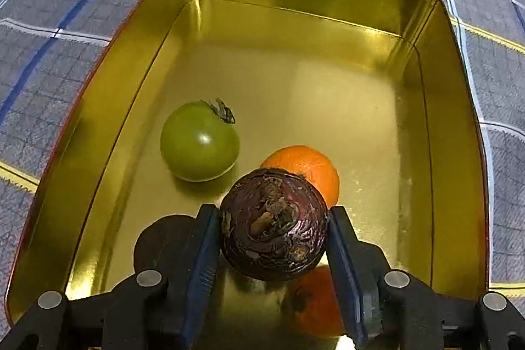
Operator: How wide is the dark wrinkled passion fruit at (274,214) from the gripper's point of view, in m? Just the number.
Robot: 0.035
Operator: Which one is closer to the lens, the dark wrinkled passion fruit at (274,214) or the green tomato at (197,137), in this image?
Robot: dark wrinkled passion fruit
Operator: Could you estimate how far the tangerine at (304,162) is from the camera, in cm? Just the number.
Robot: 14.3
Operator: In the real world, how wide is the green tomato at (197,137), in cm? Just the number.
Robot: 3.5
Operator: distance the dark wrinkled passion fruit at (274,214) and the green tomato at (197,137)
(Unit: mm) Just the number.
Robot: 57
